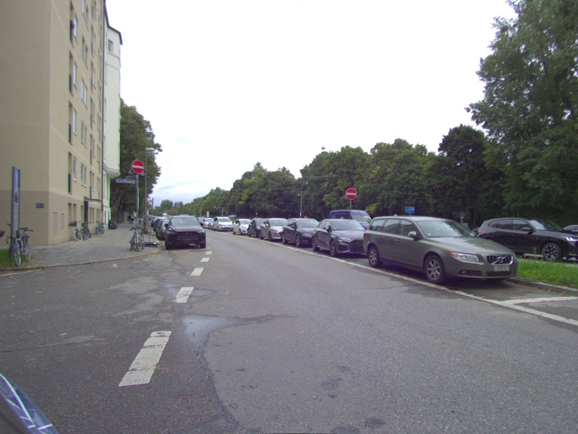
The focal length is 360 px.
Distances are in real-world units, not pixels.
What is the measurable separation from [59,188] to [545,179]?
4314 cm

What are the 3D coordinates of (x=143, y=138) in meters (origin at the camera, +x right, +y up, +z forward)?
(-20.05, 10.54, 50.57)

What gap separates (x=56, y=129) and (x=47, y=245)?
6100 millimetres

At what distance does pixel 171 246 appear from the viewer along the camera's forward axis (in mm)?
17862

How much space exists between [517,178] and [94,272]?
4585cm

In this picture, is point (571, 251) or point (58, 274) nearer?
point (58, 274)

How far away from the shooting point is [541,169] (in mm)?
36989

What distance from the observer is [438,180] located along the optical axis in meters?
49.7

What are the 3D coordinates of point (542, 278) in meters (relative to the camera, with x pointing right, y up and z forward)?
(5.32, -1.26, 7.36)

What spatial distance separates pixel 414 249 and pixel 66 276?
26.3 ft

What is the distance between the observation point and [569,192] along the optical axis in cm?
3718

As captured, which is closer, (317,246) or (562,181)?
(317,246)

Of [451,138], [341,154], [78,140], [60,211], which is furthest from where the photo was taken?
[341,154]

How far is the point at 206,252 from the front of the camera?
14423 millimetres

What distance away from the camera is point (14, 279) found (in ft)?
26.1

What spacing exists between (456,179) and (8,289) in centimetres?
5006

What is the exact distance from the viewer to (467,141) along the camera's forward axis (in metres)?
48.7

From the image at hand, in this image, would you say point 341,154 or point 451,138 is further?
point 341,154

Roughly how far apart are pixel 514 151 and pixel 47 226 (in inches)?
1717

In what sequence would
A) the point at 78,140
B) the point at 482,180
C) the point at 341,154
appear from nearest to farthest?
the point at 78,140 < the point at 482,180 < the point at 341,154

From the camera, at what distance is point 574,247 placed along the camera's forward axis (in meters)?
13.0

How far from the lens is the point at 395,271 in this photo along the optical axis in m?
9.13

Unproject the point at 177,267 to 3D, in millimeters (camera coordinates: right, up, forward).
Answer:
(-3042, -1327, 9969)
